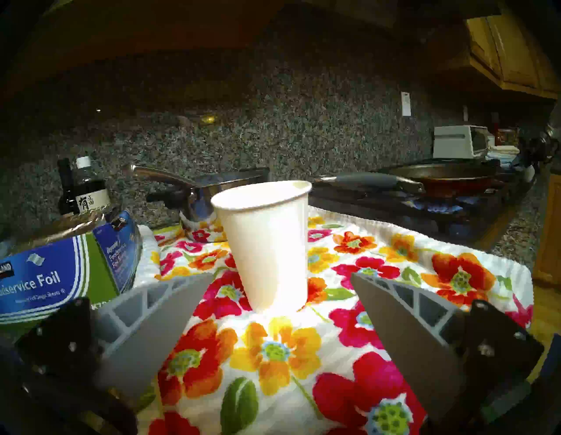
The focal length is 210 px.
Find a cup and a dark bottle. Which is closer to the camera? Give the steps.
Cup: at (263, 216), depth ≈ 14.3 cm
Dark bottle: at (90, 191), depth ≈ 37.9 cm
Depths: 14.3 < 37.9
Closer: cup
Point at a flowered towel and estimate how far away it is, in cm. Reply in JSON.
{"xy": [310, 370], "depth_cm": 13.0}
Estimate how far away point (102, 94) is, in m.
0.43
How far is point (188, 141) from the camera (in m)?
0.55
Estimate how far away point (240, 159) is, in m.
0.62
